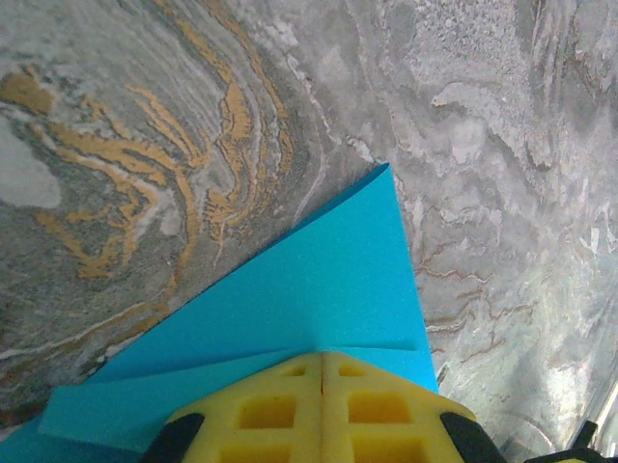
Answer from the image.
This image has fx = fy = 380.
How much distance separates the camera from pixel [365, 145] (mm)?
95 mm.
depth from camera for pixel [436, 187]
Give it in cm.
12.1 cm.
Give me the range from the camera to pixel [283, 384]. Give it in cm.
7.3 cm.
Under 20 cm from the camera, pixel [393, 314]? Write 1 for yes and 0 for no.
1
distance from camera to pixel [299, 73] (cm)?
7.8 cm.
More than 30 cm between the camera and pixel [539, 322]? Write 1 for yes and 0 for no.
0
